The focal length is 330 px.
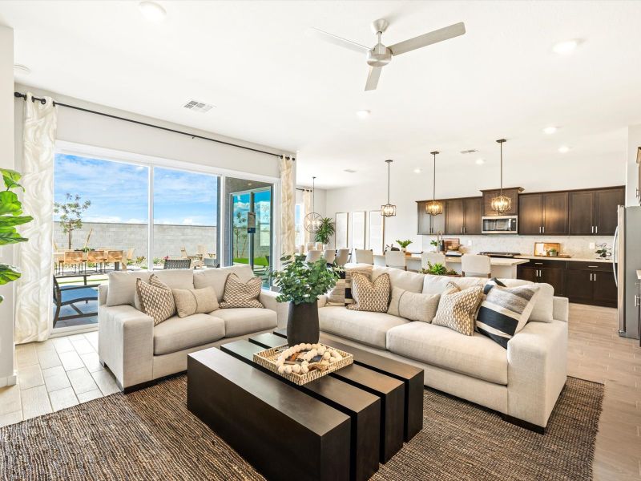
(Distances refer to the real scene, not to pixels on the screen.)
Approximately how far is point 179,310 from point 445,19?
3.36 meters

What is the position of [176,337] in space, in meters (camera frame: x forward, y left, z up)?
(2.86, 1.25, -0.84)

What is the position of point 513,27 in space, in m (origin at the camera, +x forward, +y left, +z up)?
(2.55, -1.49, 1.64)

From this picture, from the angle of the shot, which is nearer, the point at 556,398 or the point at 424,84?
the point at 556,398

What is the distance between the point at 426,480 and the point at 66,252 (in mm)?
4819

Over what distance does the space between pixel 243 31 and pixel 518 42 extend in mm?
2279

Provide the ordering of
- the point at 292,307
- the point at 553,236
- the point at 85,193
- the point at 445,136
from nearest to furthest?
1. the point at 292,307
2. the point at 85,193
3. the point at 445,136
4. the point at 553,236

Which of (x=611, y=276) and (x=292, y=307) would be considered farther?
(x=611, y=276)

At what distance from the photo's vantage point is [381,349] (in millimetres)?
2980

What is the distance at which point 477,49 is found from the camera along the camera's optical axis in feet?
9.37

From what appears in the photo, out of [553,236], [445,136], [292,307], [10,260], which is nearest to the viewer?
[292,307]

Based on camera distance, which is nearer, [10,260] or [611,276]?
[10,260]

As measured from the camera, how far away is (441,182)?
8.47 m

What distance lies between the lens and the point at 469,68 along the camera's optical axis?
125 inches

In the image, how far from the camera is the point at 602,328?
4.62 meters

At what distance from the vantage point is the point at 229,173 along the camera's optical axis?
578 centimetres

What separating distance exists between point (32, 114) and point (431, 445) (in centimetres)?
509

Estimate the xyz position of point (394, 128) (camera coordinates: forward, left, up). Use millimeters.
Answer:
(5004, -1124, 1695)

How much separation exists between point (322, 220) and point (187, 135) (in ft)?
20.4

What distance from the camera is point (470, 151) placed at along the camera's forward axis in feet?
20.6

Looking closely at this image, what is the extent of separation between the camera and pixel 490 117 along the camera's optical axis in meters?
4.45

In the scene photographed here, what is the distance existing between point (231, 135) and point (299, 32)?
10.3 feet

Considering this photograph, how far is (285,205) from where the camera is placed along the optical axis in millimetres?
6332
